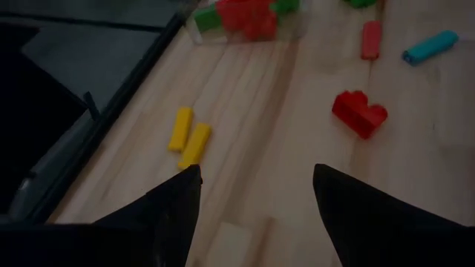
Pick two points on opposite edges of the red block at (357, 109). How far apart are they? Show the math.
True size ≈ 6.4 cm
Edges: (340, 94), (378, 127)
Apparent size = √((378 − 340)² + (127 − 94)²) = 50 px
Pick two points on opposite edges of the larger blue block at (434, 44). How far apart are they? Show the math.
True size ≈ 8.1 cm
Edges: (405, 60), (456, 34)
Apparent size = √((456 − 405)² + (60 − 34)²) = 57 px
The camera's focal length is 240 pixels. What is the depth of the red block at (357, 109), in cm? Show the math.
Distance from the camera = focal length × true size / apparent size = 240 × 6.4 / 50 = 30.7 cm
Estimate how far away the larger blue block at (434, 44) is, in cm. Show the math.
Distance from the camera = focal length × true size / apparent size = 240 × 8.1 / 57 = 34.1 cm
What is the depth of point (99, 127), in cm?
40.8
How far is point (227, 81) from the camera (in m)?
0.420
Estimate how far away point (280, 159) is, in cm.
32.8
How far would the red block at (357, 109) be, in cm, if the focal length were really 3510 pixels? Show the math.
Distance from the camera = focal length × true size / apparent size = 3510 × 6.4 / 50 = 449.3 cm
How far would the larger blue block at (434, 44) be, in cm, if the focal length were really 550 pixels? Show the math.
Distance from the camera = focal length × true size / apparent size = 550 × 8.1 / 57 = 78.2 cm
